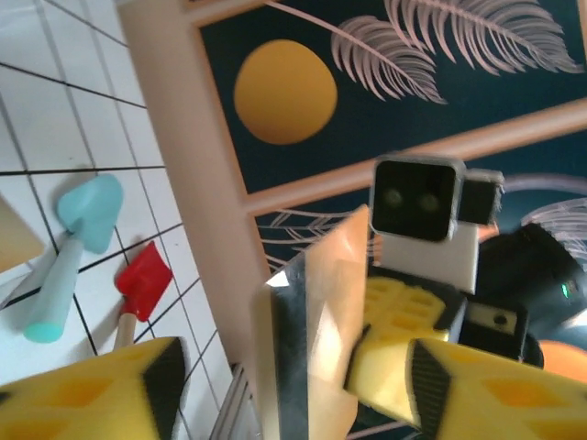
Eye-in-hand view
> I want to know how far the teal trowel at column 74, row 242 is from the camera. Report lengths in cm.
33.9 centimeters or so.
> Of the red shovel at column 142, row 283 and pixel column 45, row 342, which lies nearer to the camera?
Pixel column 45, row 342 is nearer.
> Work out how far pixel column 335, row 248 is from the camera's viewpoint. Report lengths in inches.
Roughly 3.7 inches.
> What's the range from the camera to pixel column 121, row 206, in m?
Pixel column 121, row 206 sits about 0.456 meters away.
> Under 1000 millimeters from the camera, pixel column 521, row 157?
yes
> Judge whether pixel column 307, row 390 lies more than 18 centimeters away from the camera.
no
